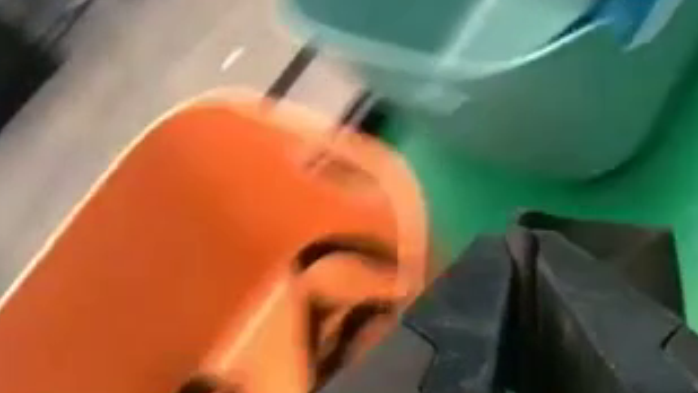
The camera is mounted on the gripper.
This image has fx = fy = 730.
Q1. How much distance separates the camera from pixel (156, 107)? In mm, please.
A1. Maybe 2409 mm.

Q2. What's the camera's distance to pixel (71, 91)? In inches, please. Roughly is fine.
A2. About 109 in from the camera.

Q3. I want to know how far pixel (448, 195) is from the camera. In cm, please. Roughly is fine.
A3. I'd estimate 40 cm.

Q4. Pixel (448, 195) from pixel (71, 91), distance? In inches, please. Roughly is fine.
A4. Best guess: 103 in.

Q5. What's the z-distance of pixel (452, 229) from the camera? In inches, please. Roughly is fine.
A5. Approximately 15 in.

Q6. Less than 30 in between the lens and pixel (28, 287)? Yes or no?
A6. yes

